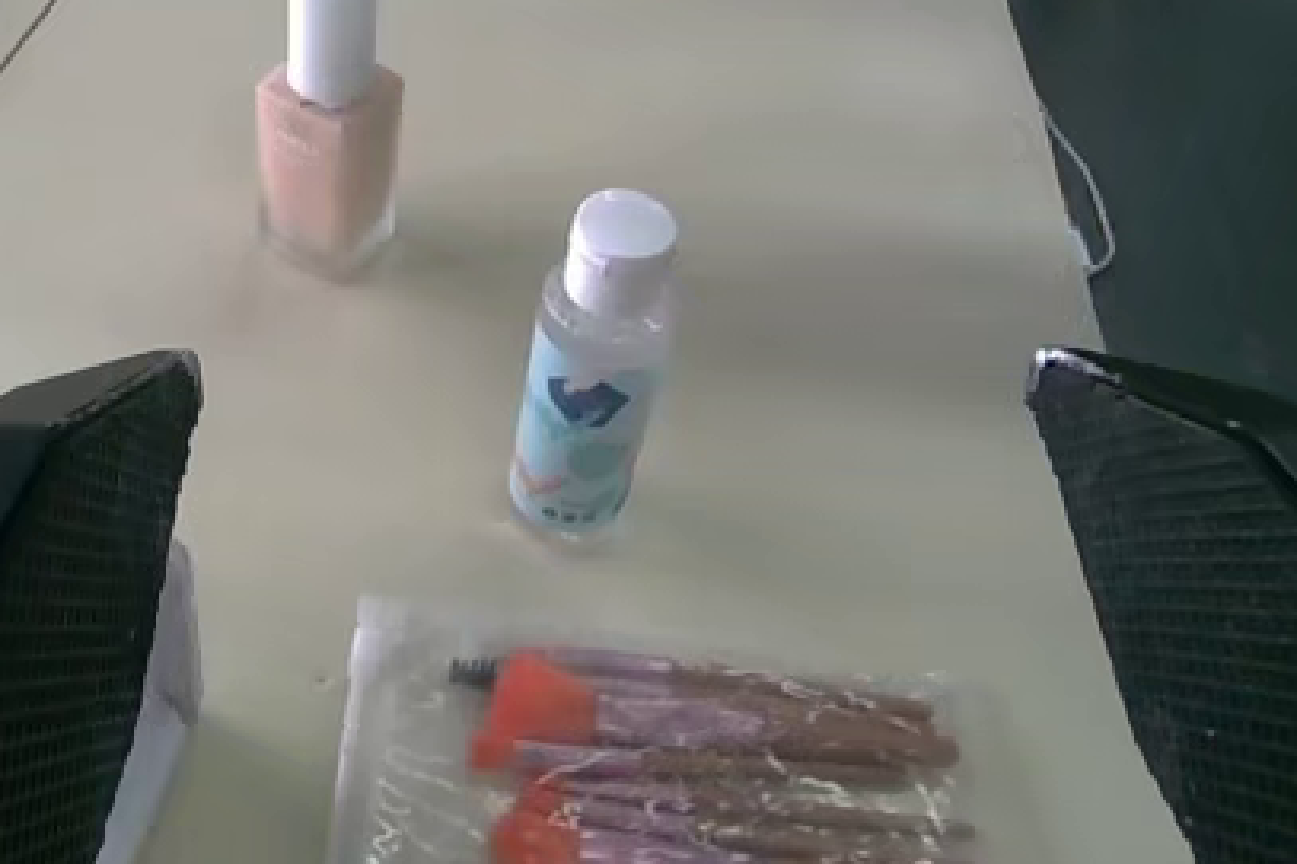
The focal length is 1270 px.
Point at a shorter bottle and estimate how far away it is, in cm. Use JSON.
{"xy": [594, 365], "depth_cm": 28.8}
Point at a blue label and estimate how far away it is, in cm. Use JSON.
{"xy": [581, 428], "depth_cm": 30.2}
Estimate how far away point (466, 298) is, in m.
0.391
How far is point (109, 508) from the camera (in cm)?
8.2
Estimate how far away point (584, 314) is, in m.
0.285
